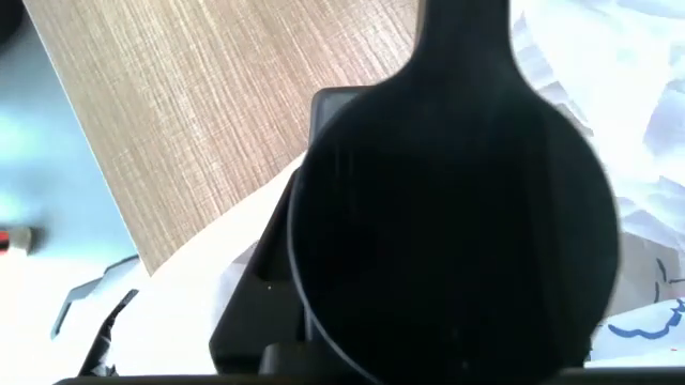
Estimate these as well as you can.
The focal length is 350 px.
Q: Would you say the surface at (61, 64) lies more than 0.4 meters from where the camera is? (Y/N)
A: N
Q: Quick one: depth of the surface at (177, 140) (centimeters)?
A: Estimated at 27.0 centimeters.
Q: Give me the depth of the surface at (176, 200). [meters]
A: It's roughly 0.268 meters from the lens.
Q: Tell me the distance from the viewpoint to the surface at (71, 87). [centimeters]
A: 28.0 centimeters.
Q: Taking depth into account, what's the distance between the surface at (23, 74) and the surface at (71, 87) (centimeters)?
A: The distance is about 114.8 centimeters.
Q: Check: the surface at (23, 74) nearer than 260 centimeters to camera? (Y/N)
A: Y
